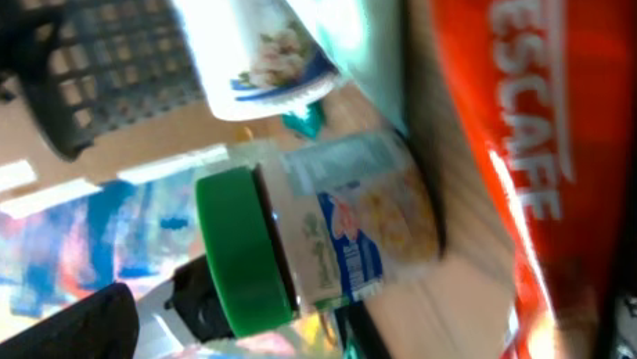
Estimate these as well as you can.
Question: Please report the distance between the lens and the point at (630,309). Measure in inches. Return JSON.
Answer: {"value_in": 3.1}

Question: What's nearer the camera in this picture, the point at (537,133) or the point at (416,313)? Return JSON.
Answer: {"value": "point at (537,133)"}

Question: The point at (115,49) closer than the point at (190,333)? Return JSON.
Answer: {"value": false}

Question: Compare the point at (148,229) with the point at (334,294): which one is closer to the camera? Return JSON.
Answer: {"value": "point at (334,294)"}

